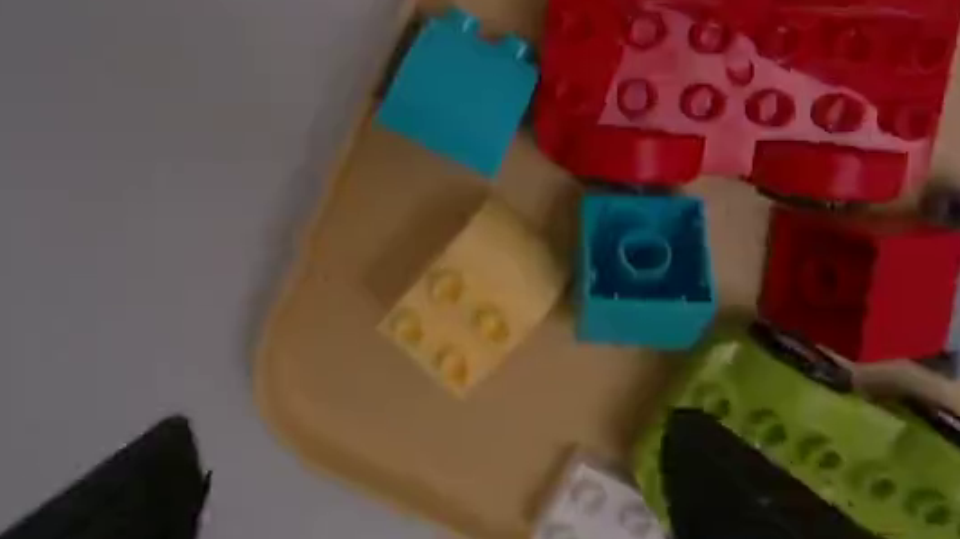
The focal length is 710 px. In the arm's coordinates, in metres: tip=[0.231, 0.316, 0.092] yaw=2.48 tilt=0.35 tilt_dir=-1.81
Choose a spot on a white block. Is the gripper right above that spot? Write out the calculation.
White block: pixel (605, 534)
Going straight down, the gripper lands at: (485, 271)
Gap right in the image ≈ 0.036 m
Gap up in the image ≈ -0.086 m
Image right, in the arm's axes = (cos(yaw), sin(yaw)) = (cos(2.48), sin(2.48)) = (-0.789, 0.614)
Image up, in the arm's axes = (-sin(yaw), cos(yaw)) = (-0.614, -0.789)
Move = gap right * image right + gap up * image up = 0.036 * (-0.789, 0.614) + (-0.086) * (-0.614, -0.789) = (0.024, 0.090) m
Goal = tip + move = (0.231, 0.316) + (0.024, 0.090) = (0.255, 0.406) m
Length of the move = sqrt(0.024^2 + 0.090^2) = 0.093 m
Lined up (within 0.02 m)? 0.093 >= 0.02, so no
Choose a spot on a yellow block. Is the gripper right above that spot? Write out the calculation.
Yellow block: pixel (473, 300)
Going straight down, the gripper lands at: (485, 271)
Gap right in the image ≈ -0.003 m
Gap up in the image ≈ -0.009 m
Image right, in the arm's axes = (cos(yaw), sin(yaw)) = (cos(2.48), sin(2.48)) = (-0.789, 0.614)
Image up, in the arm's axes = (-sin(yaw), cos(yaw)) = (-0.614, -0.789)
Move = gap right * image right + gap up * image up = -0.003 * (-0.789, 0.614) + (-0.009) * (-0.614, -0.789) = (0.008, 0.005) m
Goal = tip + move = (0.231, 0.316) + (0.008, 0.005) = (0.239, 0.321) m
Length of the move = sqrt(0.008^2 + 0.005^2) = 0.009 m
Lined up (within 0.02 m)? 0.009 < 0.02, so yes
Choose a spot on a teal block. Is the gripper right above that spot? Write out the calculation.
Teal block: pixel (645, 271)
Going straight down, the gripper lands at: (485, 271)
Gap right in the image ≈ 0.042 m
Gap up in the image ≈ 0.002 m
Image right, in the arm's axes = (cos(yaw), sin(yaw)) = (cos(2.48), sin(2.48)) = (-0.789, 0.614)
Image up, in the arm's axes = (-sin(yaw), cos(yaw)) = (-0.614, -0.789)
Move = gap right * image right + gap up * image up = 0.042 * (-0.789, 0.614) + 0.002 * (-0.614, -0.789) = (-0.034, 0.024) m
Goal = tip + move = (0.231, 0.316) + (-0.034, 0.024) = (0.197, 0.340) m
Length of the move = sqrt((-0.034)^2 + 0.024^2) = 0.042 m
Lined up (within 0.02 m)? 0.042 >= 0.02, so no
